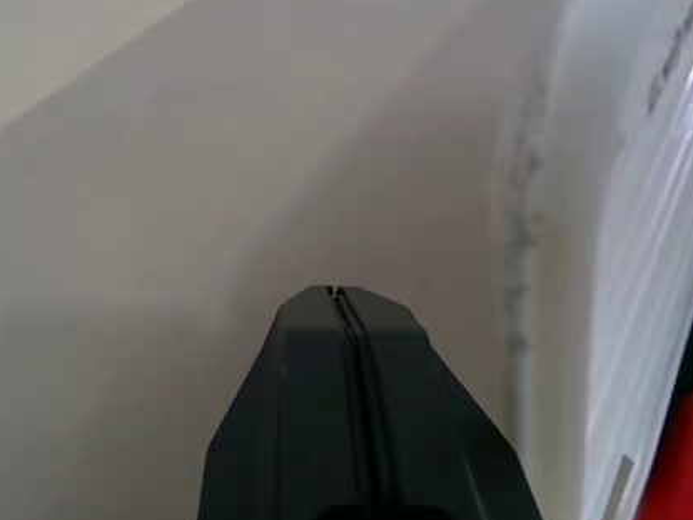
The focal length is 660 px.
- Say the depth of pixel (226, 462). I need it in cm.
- 6.5 cm
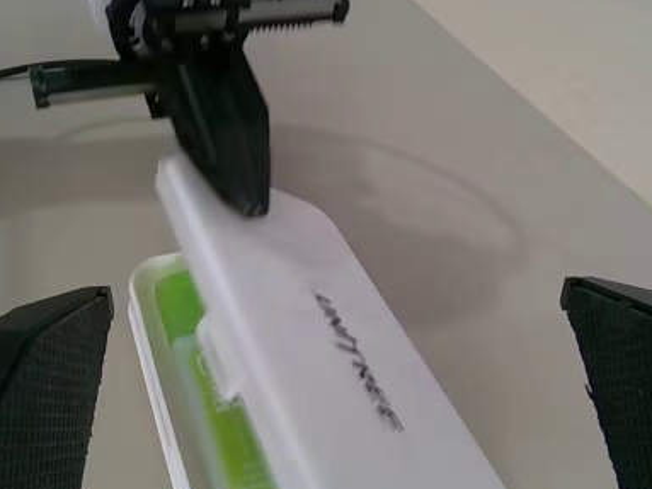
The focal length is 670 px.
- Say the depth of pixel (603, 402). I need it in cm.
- 9.5 cm
